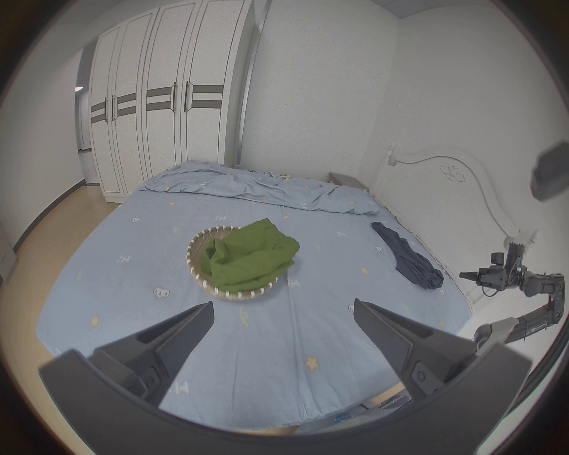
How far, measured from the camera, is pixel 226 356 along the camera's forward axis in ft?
0.895

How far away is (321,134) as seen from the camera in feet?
5.258

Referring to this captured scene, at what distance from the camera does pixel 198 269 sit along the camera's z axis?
38.9cm

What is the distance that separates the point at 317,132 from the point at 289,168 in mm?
552

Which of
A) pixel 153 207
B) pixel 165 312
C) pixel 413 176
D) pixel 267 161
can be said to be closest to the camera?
pixel 165 312

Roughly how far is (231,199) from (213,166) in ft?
1.359

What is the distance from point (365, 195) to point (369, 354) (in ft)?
3.766

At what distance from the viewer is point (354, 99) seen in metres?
1.357

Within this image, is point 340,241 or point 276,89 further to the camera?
point 276,89

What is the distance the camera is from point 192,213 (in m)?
0.663

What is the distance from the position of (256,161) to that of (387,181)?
145.5cm

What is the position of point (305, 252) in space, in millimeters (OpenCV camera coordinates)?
(88, 101, 615)

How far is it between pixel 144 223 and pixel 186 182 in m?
0.376

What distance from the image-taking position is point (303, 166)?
1.823 meters

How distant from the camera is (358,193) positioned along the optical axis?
1170mm

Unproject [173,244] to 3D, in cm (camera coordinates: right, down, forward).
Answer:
(-41.0, 6.2, 49.4)

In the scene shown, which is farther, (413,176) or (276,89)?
(276,89)

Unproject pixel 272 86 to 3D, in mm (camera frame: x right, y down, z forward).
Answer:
(-122, -1472, 1239)

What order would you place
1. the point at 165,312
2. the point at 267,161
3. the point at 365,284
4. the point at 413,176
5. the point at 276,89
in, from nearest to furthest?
1. the point at 165,312
2. the point at 365,284
3. the point at 413,176
4. the point at 276,89
5. the point at 267,161

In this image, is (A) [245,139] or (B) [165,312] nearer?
(B) [165,312]

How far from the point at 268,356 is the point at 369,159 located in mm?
2086

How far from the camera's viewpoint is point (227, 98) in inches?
35.64

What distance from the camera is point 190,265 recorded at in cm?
35.3
